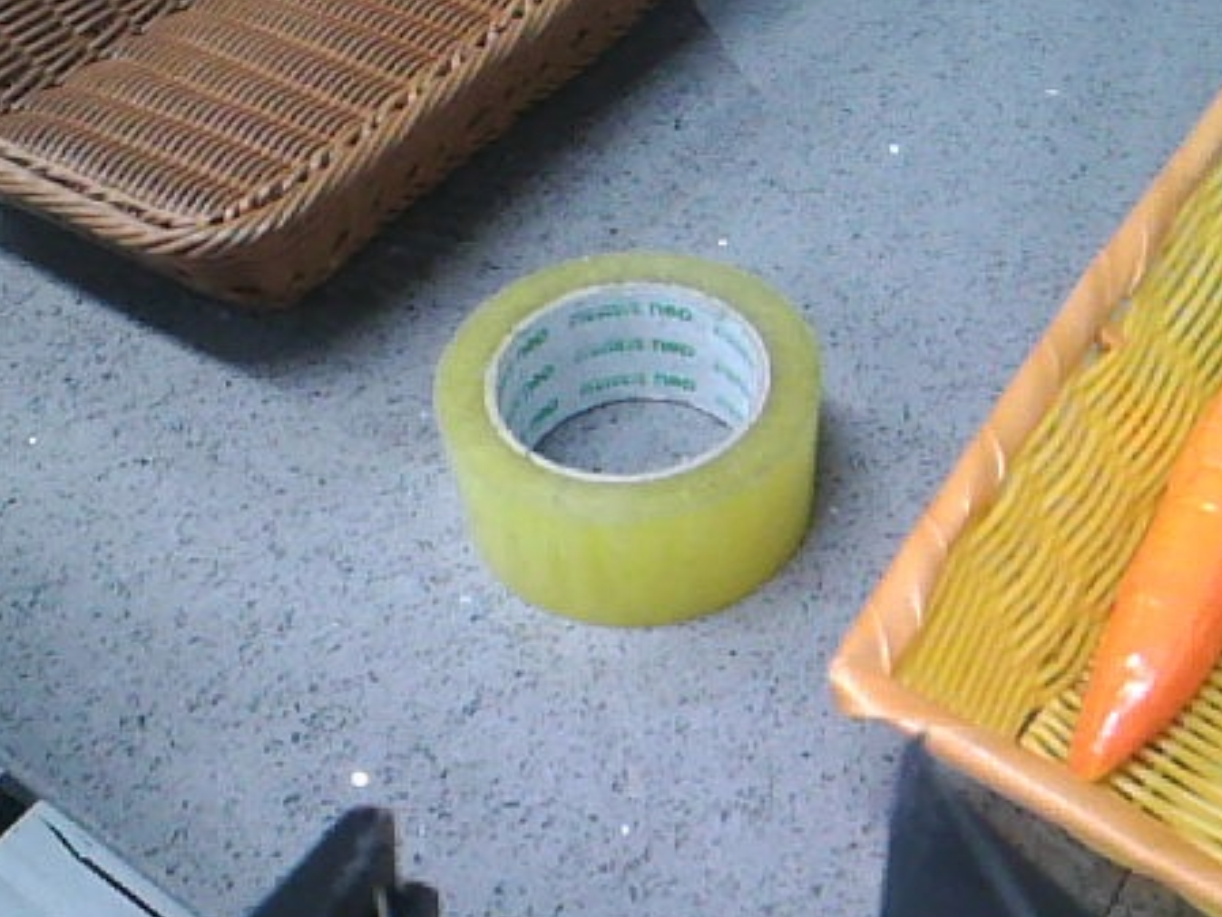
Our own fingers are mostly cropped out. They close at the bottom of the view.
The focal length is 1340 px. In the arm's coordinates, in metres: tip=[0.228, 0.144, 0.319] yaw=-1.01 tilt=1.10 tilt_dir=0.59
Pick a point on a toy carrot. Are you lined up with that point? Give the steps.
Toy carrot: at (1209, 542)
Where the gripper would land if lowered straight down: below the picture
Error right in the picture ~ 0.135 m
Error up in the picture ~ 0.172 m
Picture right, in the arm's axes = (cos(yaw), sin(yaw)) = (cos(-1.01), sin(-1.01)) = (0.532, -0.847)
Picture up, in the arm's axes = (-sin(yaw), cos(yaw)) = (0.847, 0.532)
Move = error right * picture right + error up * picture up = 0.135 * (0.532, -0.847) + 0.172 * (0.847, 0.532) = (0.218, -0.023) m
New position = tip + move = (0.228, 0.144) + (0.218, -0.023) = (0.446, 0.121) m
Length of the move = sqrt(0.218**2 + (-0.023)**2) = 0.219 m
Lined up (within 0.02 m)? 0.219 >= 0.02, so no
